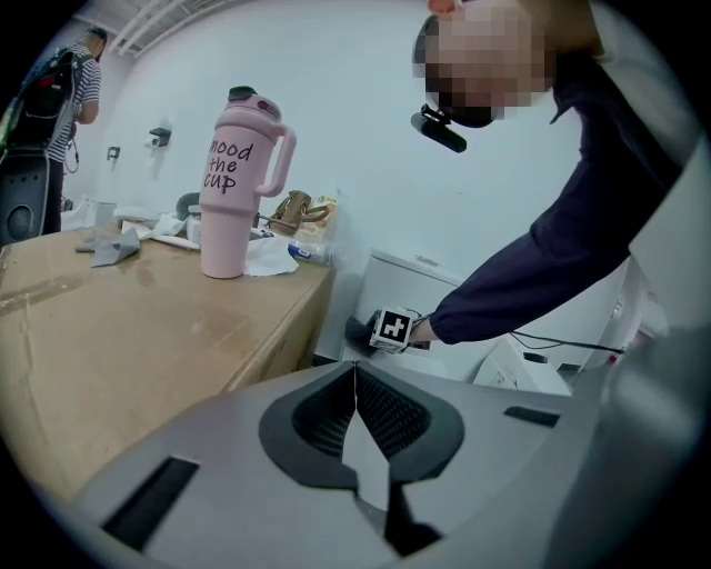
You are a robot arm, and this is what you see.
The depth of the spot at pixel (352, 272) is 70.3 cm.
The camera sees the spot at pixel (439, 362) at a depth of 52.2 cm.
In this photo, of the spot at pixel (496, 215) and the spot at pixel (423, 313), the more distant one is the spot at pixel (496, 215).
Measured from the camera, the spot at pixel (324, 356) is 83.2 cm away.
